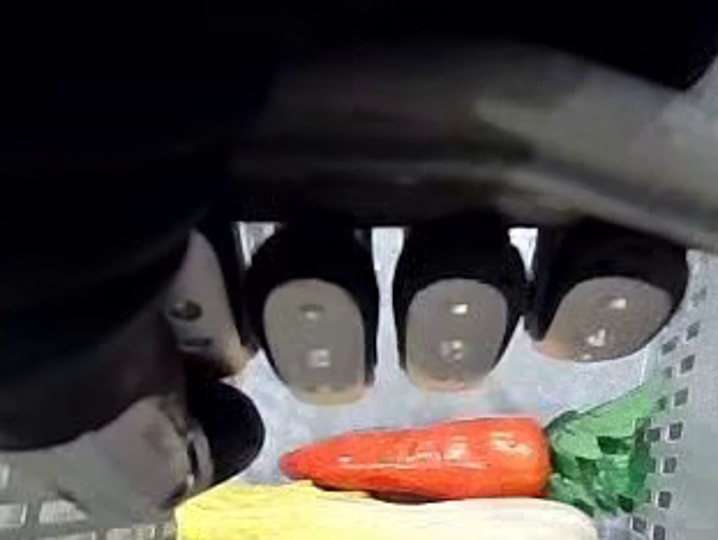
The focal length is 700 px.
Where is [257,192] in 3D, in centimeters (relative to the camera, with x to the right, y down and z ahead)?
(-1.2, -0.9, 8.2)

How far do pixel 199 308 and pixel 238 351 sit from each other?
1.4 centimetres

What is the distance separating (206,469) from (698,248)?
0.072m

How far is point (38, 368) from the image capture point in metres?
0.067

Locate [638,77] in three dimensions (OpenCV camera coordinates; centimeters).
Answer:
(2.7, -1.8, 7.2)

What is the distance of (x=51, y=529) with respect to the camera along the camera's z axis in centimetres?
26.2

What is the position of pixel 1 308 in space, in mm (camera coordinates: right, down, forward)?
(-31, 3, 60)

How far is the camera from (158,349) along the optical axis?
0.081 metres

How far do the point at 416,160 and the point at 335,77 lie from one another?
0.51 inches

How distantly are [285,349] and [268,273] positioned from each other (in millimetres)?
14

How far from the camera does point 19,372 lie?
66 millimetres

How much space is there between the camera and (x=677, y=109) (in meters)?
0.075

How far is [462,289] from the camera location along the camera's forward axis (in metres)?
0.089

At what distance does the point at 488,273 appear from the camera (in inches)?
3.47

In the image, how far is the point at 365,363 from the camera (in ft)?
0.335

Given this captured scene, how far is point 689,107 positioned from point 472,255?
2.7cm

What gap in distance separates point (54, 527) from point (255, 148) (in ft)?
0.813

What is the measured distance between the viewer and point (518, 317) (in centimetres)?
9.7
